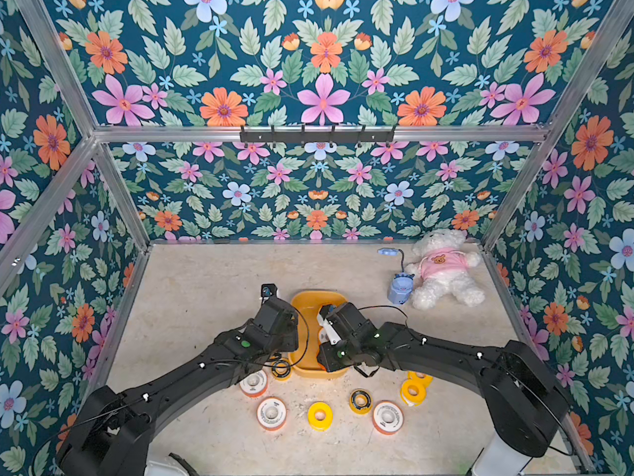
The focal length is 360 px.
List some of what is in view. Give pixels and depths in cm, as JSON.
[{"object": "black hook rail", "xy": [271, 137], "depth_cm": 93.7}, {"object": "white plush bear pink shirt", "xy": [442, 265], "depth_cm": 105.1}]
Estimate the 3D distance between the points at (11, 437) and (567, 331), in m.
1.284
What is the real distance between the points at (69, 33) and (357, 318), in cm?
86.4
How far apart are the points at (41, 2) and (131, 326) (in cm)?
76.1
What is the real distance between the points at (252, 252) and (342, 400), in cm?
55.8
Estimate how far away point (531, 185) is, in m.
1.048
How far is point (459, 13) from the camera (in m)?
0.752
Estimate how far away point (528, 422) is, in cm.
45.8
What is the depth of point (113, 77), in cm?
85.0
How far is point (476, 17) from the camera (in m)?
0.760
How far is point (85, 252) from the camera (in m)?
0.961
